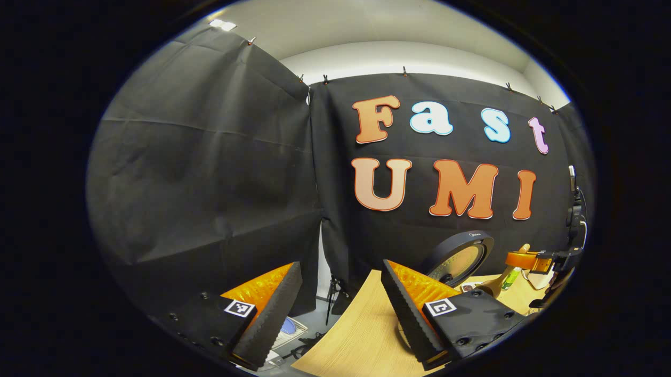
the point at [431, 225] depth value: 77 centimetres
which nearer the point at [298, 222] vs the point at [263, 222]: the point at [263, 222]
the point at [433, 250] depth value: 32 centimetres
the point at [382, 254] rearward offset from the point at [443, 109]: 24 centimetres
the point at [204, 172] depth: 39 centimetres
